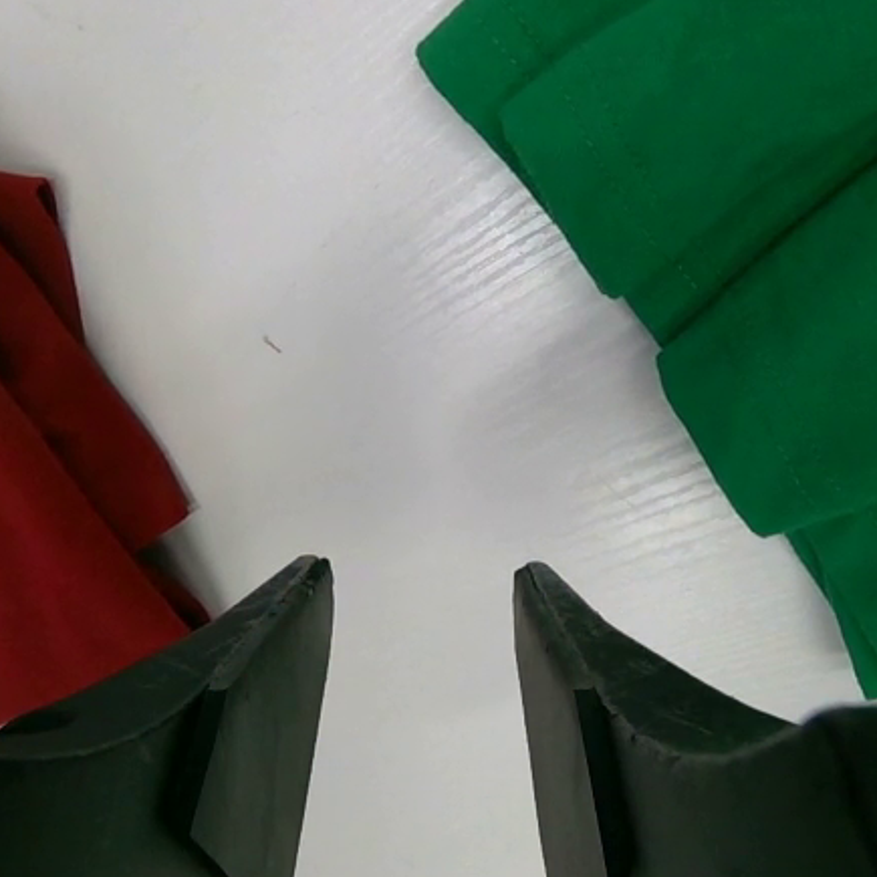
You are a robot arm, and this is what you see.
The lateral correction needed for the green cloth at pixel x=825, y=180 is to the right.
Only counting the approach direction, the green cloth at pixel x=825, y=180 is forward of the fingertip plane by 6 cm.
